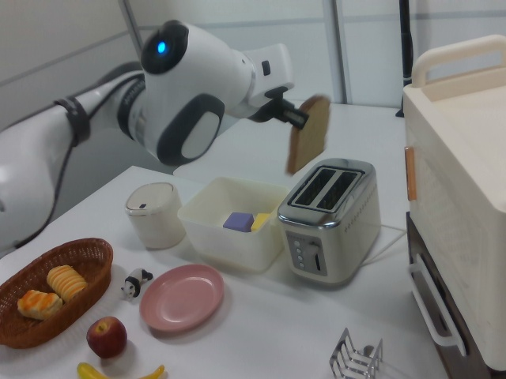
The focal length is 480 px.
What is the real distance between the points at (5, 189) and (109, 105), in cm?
21.4
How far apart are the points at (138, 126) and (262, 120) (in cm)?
20.6
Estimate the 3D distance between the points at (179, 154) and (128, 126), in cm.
8.8
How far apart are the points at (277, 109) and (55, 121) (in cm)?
32.0
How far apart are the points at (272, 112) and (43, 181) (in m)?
0.357
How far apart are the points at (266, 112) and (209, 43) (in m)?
0.173
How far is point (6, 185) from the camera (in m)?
0.489
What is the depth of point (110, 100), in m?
0.657
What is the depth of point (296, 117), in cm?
76.9
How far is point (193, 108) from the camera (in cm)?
60.4
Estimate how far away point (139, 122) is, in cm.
62.9
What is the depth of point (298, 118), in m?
0.769
